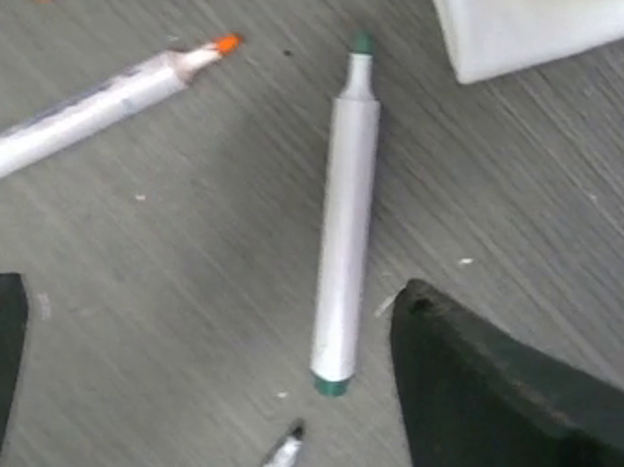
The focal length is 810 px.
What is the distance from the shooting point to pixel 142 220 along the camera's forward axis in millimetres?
255

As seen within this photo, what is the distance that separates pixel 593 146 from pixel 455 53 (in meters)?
0.051

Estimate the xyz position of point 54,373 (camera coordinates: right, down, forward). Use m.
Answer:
(-0.088, 0.048, 0.268)

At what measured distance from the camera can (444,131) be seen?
24.6cm

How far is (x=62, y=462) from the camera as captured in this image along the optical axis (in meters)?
0.275

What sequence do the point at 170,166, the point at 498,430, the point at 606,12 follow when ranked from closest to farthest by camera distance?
the point at 498,430 < the point at 606,12 < the point at 170,166

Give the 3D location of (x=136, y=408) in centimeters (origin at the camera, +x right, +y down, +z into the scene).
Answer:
(-5.9, 5.9, 27.0)

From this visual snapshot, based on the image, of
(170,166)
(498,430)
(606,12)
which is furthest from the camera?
(170,166)

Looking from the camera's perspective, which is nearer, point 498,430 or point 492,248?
point 498,430

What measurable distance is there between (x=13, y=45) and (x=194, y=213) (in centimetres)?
7.9

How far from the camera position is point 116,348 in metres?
0.265

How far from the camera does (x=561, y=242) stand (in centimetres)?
25.2

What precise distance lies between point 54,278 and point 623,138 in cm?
18.1

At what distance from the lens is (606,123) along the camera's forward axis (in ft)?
0.800

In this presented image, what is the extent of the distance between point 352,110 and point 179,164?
0.057 metres

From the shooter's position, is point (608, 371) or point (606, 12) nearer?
point (606, 12)

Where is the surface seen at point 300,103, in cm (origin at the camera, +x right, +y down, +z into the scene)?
(-0.4, -4.0, 24.6)

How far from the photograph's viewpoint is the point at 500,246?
25.3cm

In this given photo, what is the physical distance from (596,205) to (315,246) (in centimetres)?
8.4

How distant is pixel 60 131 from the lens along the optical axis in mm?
241

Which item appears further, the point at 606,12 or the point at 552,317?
the point at 552,317

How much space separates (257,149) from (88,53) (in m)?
0.061

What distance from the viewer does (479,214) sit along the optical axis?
0.824 ft
